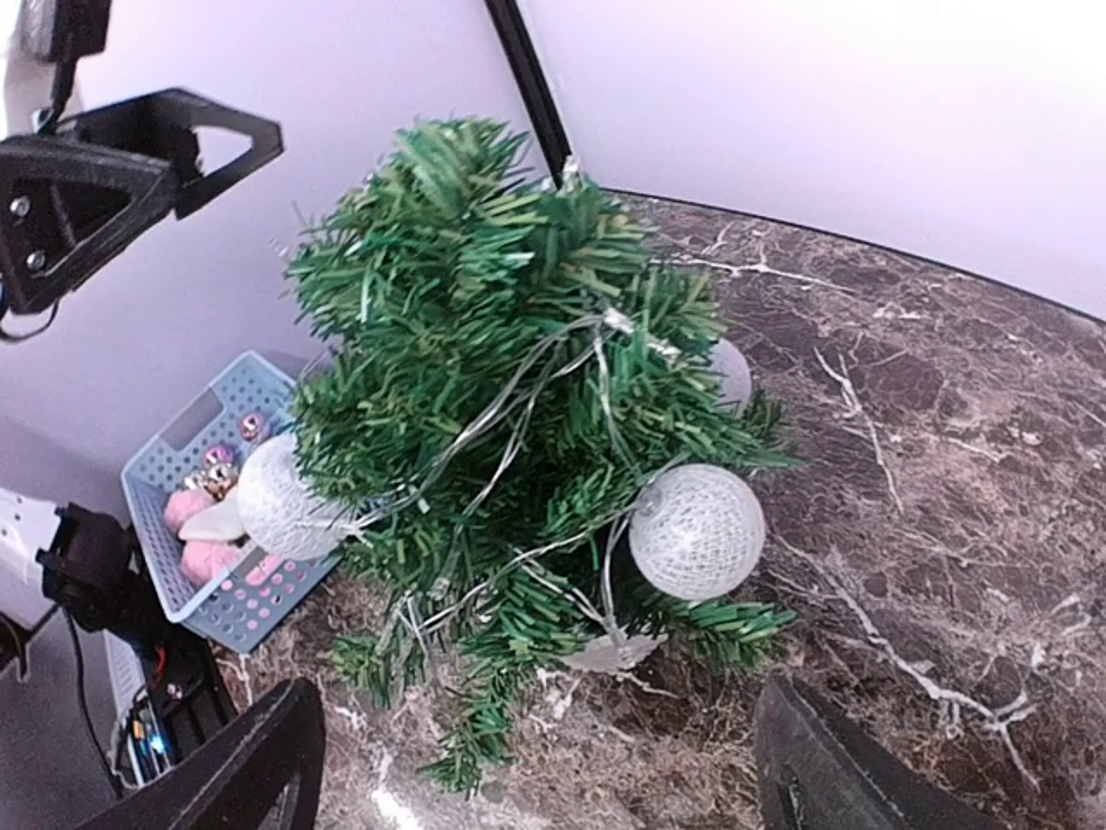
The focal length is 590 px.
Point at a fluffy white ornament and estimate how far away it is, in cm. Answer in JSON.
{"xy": [697, 526], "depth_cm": 18.8}
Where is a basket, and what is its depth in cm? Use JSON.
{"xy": [235, 612], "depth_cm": 39.4}
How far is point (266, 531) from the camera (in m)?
0.200
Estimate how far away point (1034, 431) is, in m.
0.324
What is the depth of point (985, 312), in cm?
41.1
